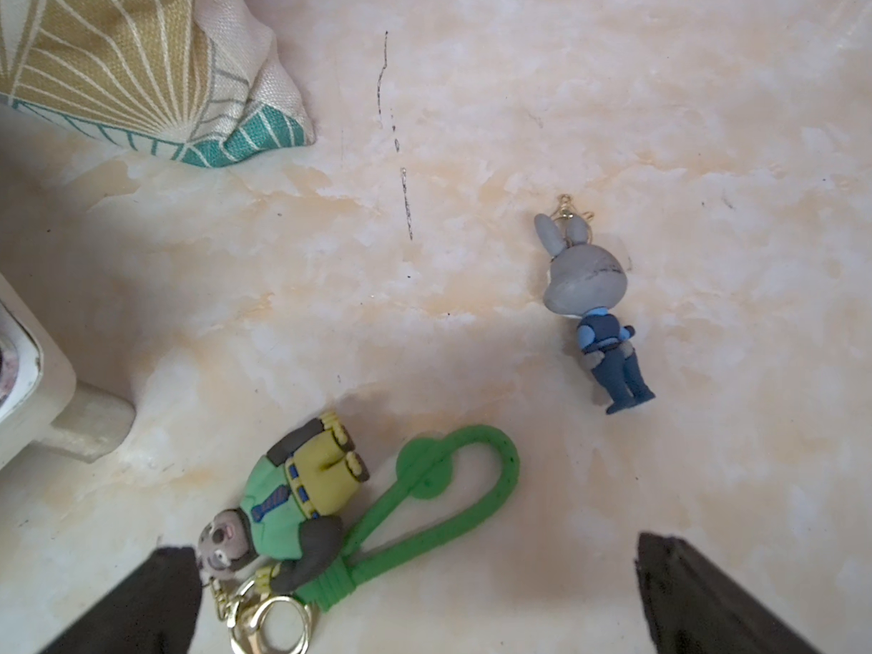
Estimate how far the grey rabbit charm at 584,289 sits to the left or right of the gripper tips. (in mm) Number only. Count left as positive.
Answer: -67
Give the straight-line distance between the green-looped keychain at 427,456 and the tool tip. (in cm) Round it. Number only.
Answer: 10
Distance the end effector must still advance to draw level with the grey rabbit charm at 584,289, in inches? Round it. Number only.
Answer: 5
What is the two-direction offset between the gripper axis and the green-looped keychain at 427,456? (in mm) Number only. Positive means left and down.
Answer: -4, 47
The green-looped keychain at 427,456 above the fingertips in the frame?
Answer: yes
